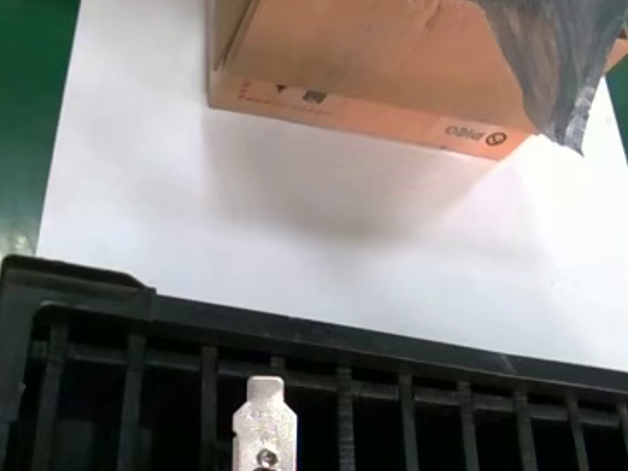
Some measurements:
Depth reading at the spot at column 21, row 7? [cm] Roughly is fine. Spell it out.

one hundred forty-six centimetres

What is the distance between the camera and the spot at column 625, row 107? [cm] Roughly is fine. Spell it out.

two hundred twenty-two centimetres

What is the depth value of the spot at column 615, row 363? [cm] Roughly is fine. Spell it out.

sixty-five centimetres

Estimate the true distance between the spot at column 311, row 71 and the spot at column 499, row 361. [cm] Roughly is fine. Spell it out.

twenty-nine centimetres

